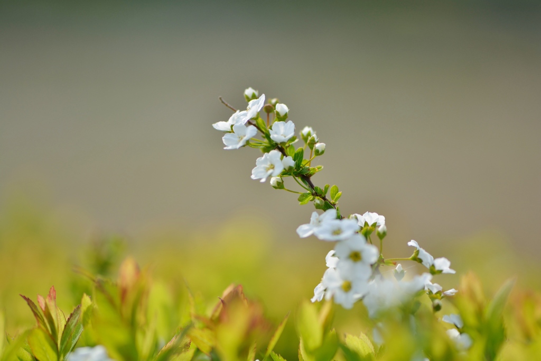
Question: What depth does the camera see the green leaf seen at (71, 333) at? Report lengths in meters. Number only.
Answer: 0.117

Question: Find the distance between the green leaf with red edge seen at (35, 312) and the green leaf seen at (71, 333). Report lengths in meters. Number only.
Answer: 0.009

